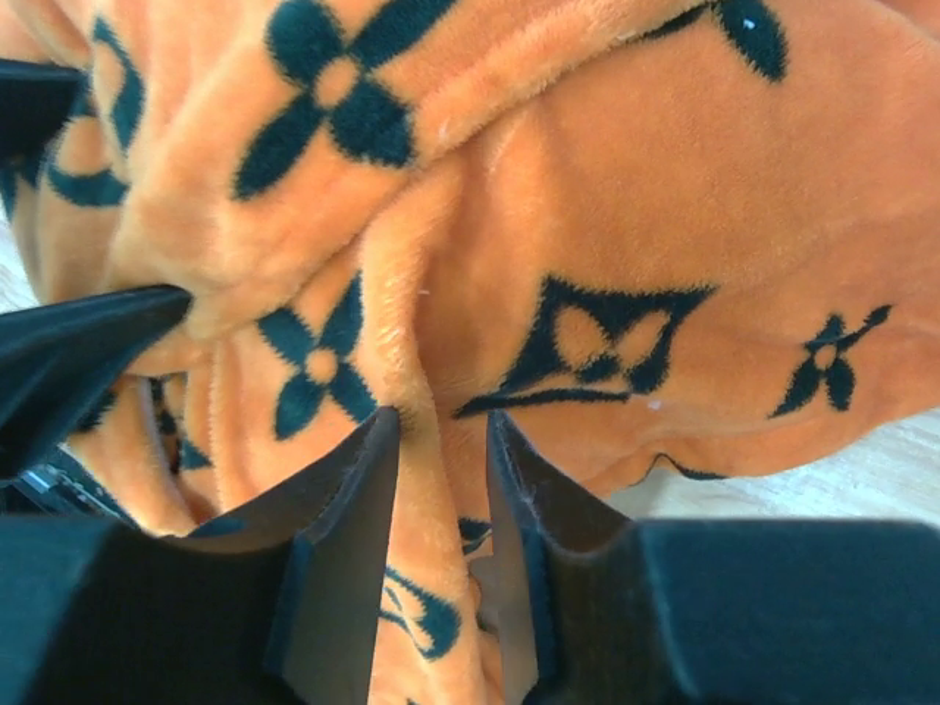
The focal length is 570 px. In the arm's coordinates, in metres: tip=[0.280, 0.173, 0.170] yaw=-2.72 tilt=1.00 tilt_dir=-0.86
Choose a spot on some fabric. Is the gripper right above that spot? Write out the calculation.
Fabric: pixel (627, 223)
Where the gripper would land: (442, 423)
Error right in the picture ≈ 0.048 m
Error up in the picture ≈ 0.050 m
Picture right, in the arm's axes = (cos(yaw), sin(yaw)) = (cos(-2.72), sin(-2.72)) = (-0.912, -0.409)
Picture up, in the arm's axes = (-sin(yaw), cos(yaw)) = (0.409, -0.912)
Move = error right × picture right + error up × picture up = 0.048 × (-0.912, -0.409) + 0.050 × (0.409, -0.912) = (-0.023, -0.065) m
New position = tip + move = (0.280, 0.173) + (-0.023, -0.065) = (0.257, 0.108) m
Length of the move = √((-0.023)² + (-0.065)²) = 0.069 m
Lined up (within 0.02 m)? 0.069 ≥ 0.02, so no
